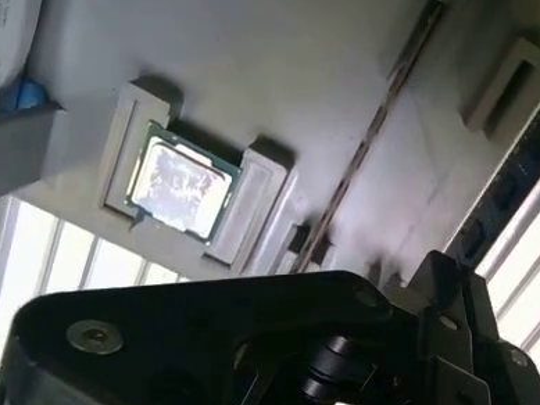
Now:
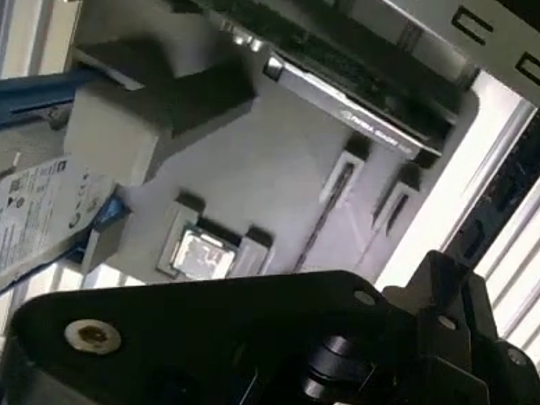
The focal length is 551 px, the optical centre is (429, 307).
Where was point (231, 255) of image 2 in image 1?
[226, 181]
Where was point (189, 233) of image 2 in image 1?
[156, 142]
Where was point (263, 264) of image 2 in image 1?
[278, 197]
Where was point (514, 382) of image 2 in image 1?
on the gripper
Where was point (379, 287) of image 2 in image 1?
hidden
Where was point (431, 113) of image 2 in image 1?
out of view
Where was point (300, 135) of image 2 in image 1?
out of view
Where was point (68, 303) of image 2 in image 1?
on the gripper
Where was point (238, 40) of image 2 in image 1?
out of view
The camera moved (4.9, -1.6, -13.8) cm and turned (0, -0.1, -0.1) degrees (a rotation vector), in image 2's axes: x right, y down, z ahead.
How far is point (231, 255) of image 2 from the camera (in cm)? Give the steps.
Same point in image 1: (226, 181)
Lens distortion: small
Corrected for the turn = (226, 181) rotated by (0, 0.1, 0.1) degrees = (227, 181)
Disparity in y = 181 − 255 = -74 px
Pixels from centre = 181 − 307 = -126 px
Depth = (focal length × move down − pixels from centre × move ahead) ÷ disparity = (551 × (-1.6) − (-126) × (-13.8)) ÷ (-74) = (-881.6 − 1738.8) ÷ (-74) = -2620.4 ÷ (-74) = 35.4 cm
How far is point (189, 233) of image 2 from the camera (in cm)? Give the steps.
Same point in image 1: (156, 142)
Lens distortion: small
Corrected for the turn = (156, 142) rotated by (0, 0.1, 0.1) degrees = (157, 142)
Disparity in y = 142 − 233 = -91 px
Pixels from centre = 142 − 307 = -165 px
Depth = (focal length × move down − pixels from centre × move ahead) ÷ disparity = (551 × (-1.6) − (-165) × (-13.8)) ÷ (-91) = (-881.6 − 2277) ÷ (-91) = -3158.6 ÷ (-91) = 34.7 cm
